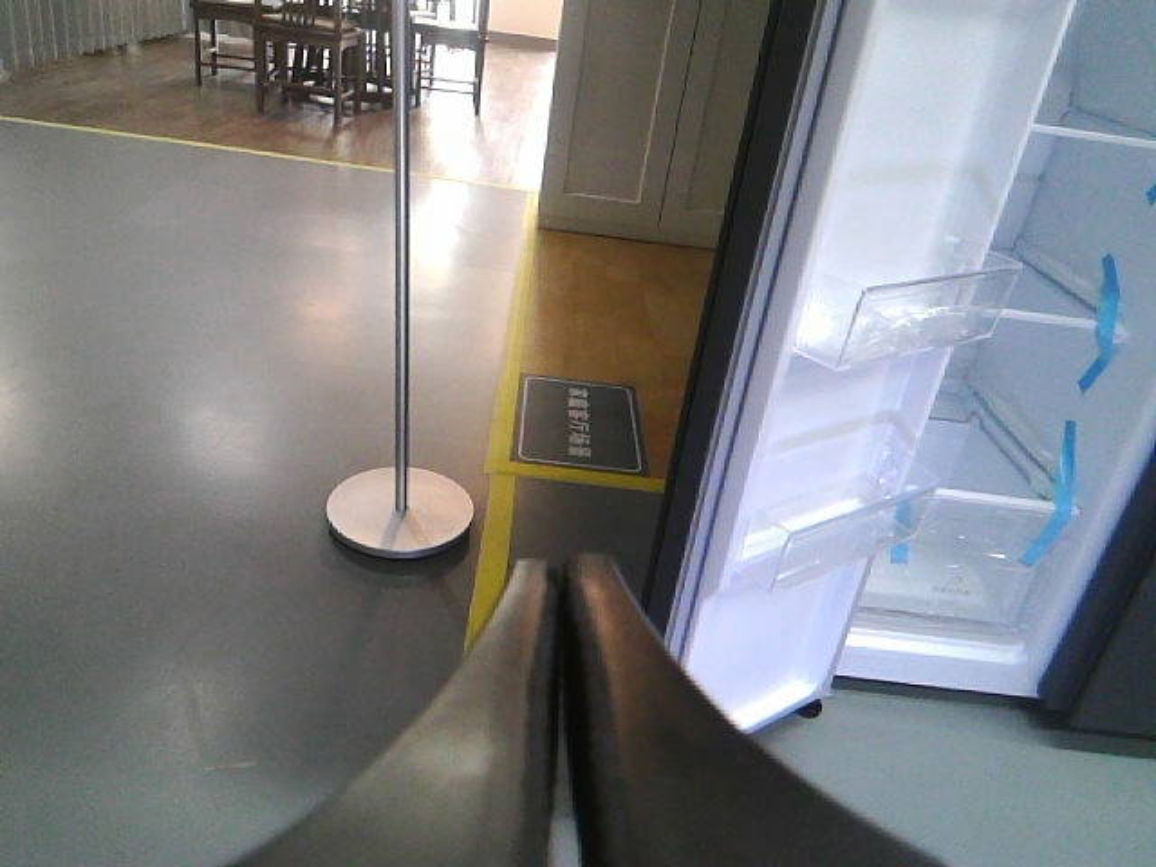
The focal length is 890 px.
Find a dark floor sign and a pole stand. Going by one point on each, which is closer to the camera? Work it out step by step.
Dark floor sign: pixel (575, 423), depth ≈ 214.3 cm
Pole stand: pixel (363, 515), depth ≈ 165.0 cm
Depths: 165.0 < 214.3
Closer: pole stand
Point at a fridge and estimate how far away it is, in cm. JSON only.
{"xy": [913, 450], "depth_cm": 110.8}
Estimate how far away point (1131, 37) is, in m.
1.310
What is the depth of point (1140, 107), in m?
1.278
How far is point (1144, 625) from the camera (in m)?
1.268
